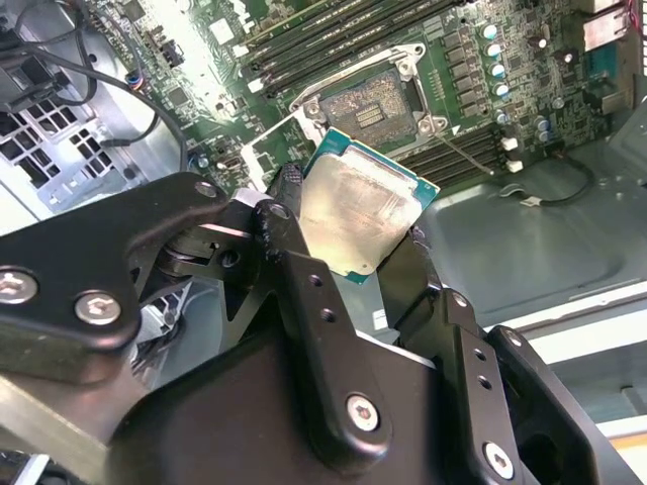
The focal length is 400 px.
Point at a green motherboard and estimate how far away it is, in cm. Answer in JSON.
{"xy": [233, 66], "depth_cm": 27.9}
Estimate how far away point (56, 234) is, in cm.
6.8
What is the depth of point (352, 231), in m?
0.146
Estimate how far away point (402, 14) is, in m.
0.257
